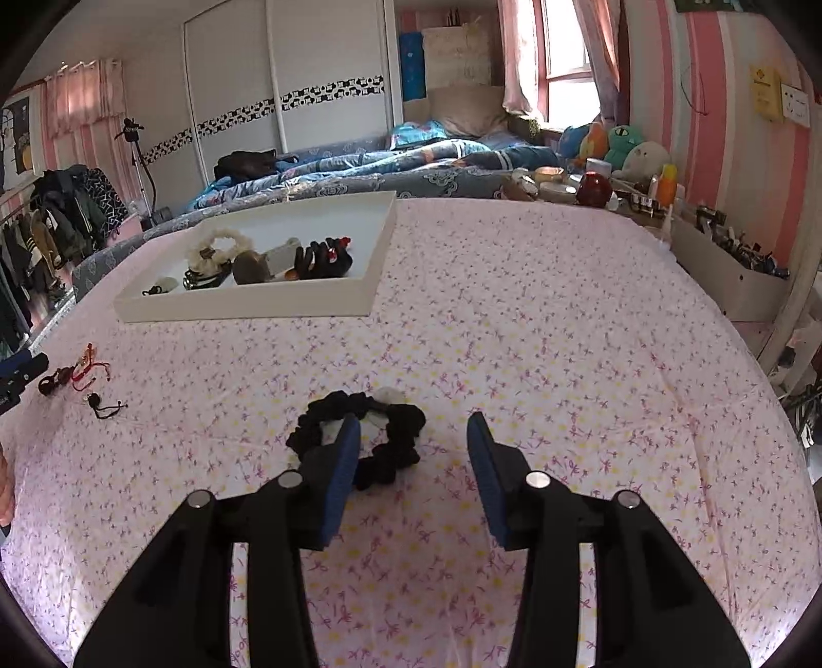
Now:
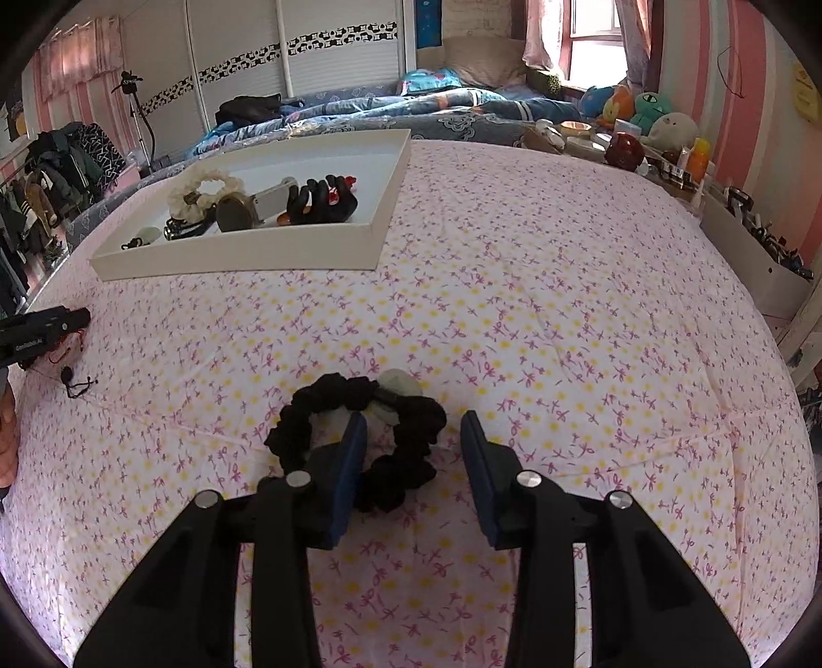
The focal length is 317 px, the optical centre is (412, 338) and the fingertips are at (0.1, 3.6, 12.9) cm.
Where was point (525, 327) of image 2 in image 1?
[491, 352]
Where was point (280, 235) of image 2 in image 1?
[289, 288]
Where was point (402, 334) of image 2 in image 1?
[391, 364]
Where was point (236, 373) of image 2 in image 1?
[258, 397]
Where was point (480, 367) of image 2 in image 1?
[453, 385]
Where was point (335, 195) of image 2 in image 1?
[334, 254]
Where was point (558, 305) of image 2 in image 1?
[519, 334]
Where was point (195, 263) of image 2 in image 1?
[215, 311]
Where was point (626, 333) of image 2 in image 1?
[580, 351]
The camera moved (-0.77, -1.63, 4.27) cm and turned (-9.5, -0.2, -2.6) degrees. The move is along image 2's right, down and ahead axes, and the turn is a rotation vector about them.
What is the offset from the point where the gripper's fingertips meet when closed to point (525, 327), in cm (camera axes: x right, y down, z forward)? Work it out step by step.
In image 1: (491, 352)
Lens distortion: too large to triangulate
Estimated depth ~ 16.4 cm
Right of the camera ~ 6.1 cm
Down from the camera ~ -0.6 cm
From the fingertips = (right, down, depth) - fingertips = (6.1, -0.6, 16.4) - (0.1, 3.6, 12.9) = (6.0, -4.2, 3.5) cm
Is that point where the fingertips would close? no
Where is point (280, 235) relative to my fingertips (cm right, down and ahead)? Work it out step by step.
In image 1: (289, 288)
Lens distortion: too large to triangulate
Estimated depth ~ 17.9 cm
Right of the camera ~ -8.3 cm
Down from the camera ~ -6.4 cm
From the fingertips = (right, down, depth) - fingertips = (-8.3, -6.4, 17.9) - (0.1, 3.6, 12.9) = (-8.4, -10.0, 5.0) cm
Is that point where the fingertips would close? no
